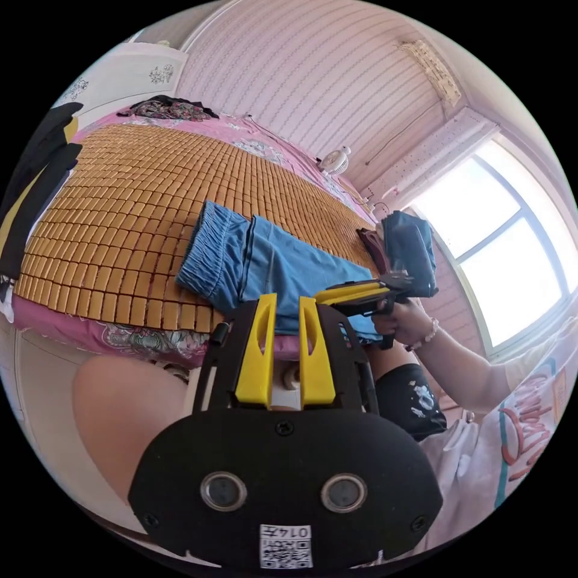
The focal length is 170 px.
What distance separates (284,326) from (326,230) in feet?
1.66

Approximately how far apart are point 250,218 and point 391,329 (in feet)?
1.37

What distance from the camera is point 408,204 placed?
1.58 metres

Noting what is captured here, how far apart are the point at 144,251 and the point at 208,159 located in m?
0.48

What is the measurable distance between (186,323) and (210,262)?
0.10 meters

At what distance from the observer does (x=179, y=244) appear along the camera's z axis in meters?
0.27

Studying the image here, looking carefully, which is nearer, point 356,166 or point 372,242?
point 372,242

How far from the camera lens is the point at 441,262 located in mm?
1367

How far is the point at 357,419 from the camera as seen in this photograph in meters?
0.05

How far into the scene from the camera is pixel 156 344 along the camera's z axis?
211mm

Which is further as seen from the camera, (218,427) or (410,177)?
(410,177)

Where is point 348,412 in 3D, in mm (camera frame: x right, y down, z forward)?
(20, 42, 50)

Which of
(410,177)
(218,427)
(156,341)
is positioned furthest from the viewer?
(410,177)

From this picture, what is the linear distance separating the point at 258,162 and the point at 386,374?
1006mm

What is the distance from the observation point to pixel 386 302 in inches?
7.52

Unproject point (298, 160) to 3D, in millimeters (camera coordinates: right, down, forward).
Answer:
(61, -1046, 1078)

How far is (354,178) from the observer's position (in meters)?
1.98

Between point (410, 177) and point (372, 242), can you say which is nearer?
point (372, 242)

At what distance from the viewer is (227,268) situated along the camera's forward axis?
26.1cm

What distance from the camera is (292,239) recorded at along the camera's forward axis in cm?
43.4

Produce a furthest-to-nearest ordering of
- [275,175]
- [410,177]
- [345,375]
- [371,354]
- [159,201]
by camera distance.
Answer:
[410,177] → [275,175] → [371,354] → [159,201] → [345,375]

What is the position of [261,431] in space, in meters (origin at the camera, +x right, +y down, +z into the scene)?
(-0.010, 0.045, 0.044)

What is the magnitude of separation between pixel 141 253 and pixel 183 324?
0.498 ft
